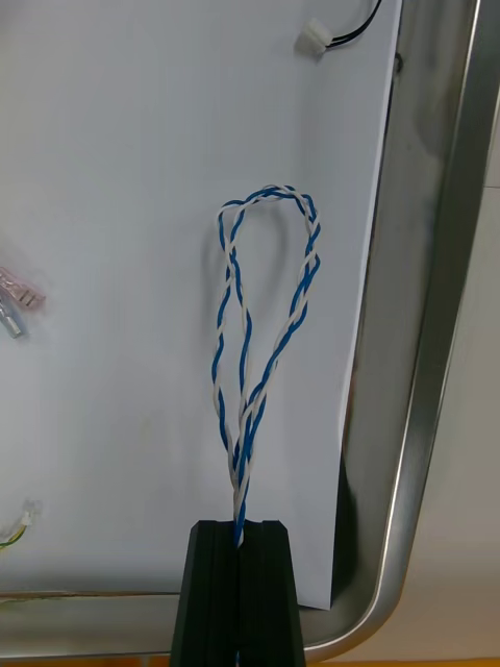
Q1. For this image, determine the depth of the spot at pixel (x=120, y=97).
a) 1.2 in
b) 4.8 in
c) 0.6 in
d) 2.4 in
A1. b

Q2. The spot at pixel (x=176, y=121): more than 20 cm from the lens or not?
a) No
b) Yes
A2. a

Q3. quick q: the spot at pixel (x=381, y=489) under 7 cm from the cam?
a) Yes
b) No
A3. b

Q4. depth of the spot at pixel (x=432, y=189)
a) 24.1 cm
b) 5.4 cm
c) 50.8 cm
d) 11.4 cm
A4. d

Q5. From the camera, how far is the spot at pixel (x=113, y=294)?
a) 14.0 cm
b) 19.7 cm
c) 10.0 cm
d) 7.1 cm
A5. a

